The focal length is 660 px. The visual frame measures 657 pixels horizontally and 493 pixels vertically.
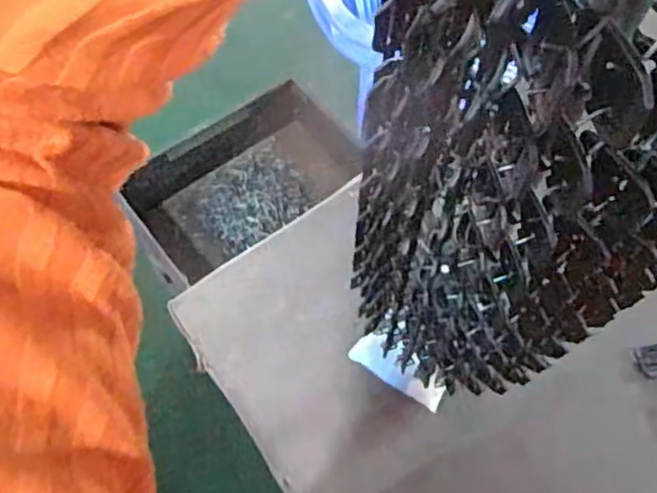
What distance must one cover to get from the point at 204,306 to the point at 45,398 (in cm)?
73.8

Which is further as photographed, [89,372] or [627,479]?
[627,479]

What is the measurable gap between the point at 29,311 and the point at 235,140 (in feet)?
3.425

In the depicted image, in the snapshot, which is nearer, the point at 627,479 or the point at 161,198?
the point at 627,479

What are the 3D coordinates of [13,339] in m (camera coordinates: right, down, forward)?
(-0.050, 0.015, 0.116)

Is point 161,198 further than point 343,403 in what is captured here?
Yes

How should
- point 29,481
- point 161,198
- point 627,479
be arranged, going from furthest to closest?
1. point 161,198
2. point 627,479
3. point 29,481

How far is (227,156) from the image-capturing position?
115.9 cm

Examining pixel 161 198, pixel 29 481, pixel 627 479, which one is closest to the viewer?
pixel 29 481

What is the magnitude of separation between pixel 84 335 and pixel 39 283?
13 mm

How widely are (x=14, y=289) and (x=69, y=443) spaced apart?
0.091ft

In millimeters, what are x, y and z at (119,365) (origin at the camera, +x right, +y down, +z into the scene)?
(-39, 22, 137)

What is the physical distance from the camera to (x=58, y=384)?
0.394 feet

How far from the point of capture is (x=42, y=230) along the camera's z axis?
4.85 inches

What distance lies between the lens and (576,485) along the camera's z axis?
0.725 meters

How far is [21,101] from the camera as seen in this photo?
0.414 feet

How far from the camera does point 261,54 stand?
1082 millimetres

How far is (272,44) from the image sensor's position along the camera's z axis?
3.545 ft

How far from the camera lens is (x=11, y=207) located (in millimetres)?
120

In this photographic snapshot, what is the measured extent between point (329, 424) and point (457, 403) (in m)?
0.153

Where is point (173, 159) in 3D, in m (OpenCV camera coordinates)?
(-0.236, -0.139, 1.070)

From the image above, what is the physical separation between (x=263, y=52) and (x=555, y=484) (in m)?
0.769

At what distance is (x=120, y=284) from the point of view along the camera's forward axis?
137mm
